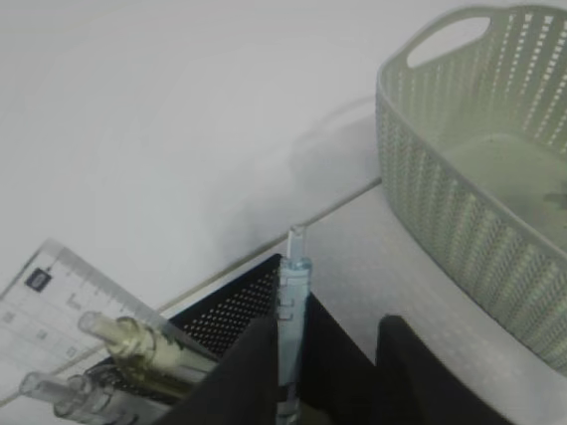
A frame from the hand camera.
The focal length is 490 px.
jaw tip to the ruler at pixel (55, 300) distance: 69 mm
